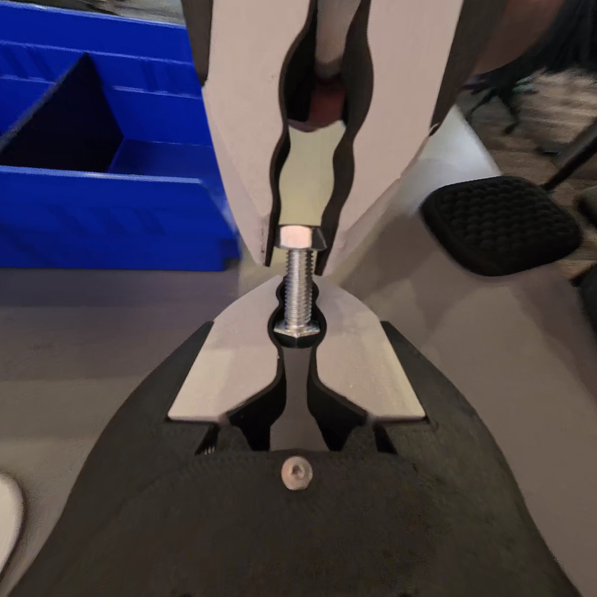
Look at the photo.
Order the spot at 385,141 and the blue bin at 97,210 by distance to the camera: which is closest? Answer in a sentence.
That's the spot at 385,141.
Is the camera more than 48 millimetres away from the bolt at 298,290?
yes
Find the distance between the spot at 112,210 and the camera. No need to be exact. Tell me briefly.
Somewhere near 150 millimetres.
